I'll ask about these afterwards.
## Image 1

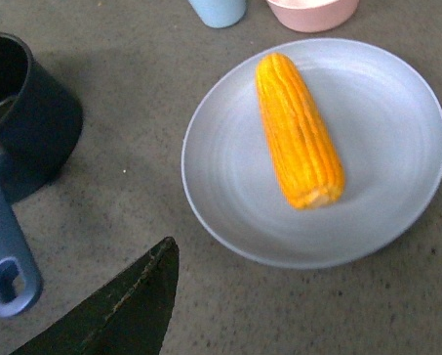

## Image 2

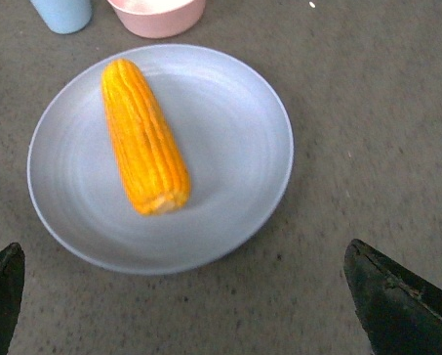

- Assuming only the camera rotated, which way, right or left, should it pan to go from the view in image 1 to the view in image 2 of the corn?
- Right
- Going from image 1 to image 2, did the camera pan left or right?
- Right
